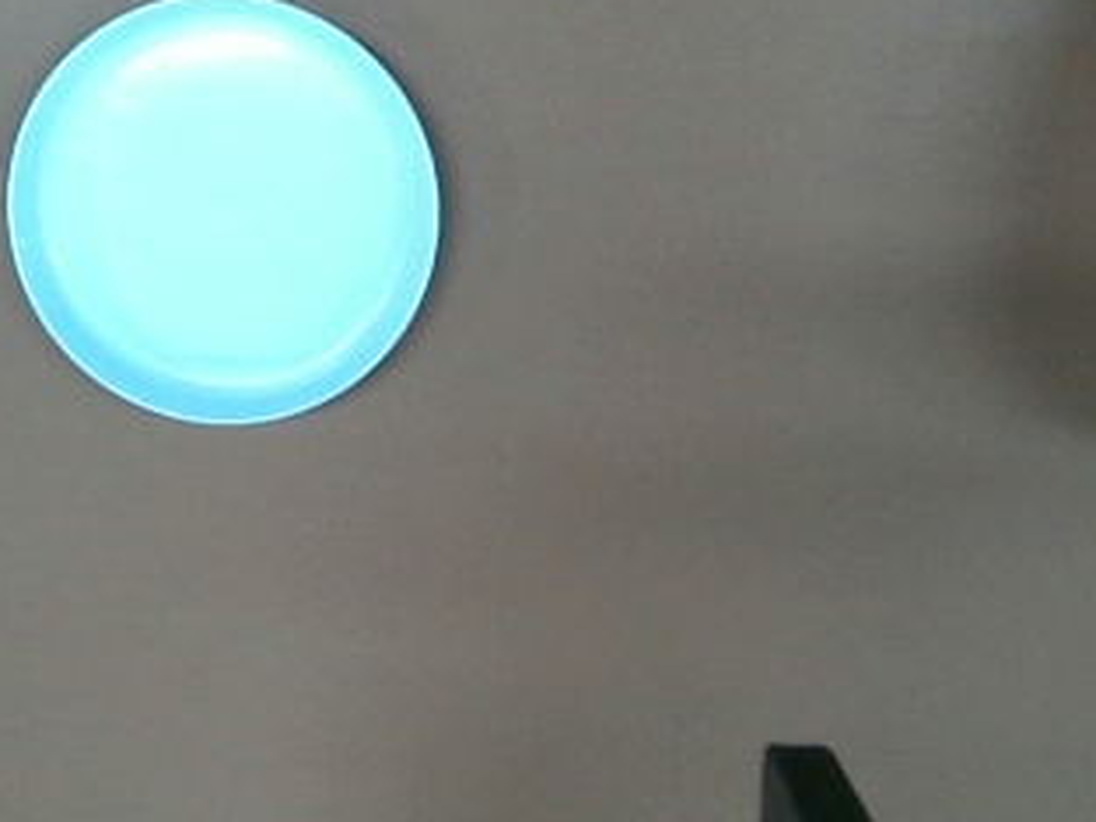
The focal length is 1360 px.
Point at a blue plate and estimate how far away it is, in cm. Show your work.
Position in the image: (218, 187)
Edge pixels: (8, 208), (439, 208)
Span in the image = 439 − 8 = 431 px
Real span ≈ 18.7 cm
Distance from the camera = focal length × real span ÷ span in the image = 1360 × 18.7 ÷ 431 = 59.0 cm
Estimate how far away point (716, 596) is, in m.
0.62
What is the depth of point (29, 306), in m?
0.61
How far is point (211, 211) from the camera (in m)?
0.60
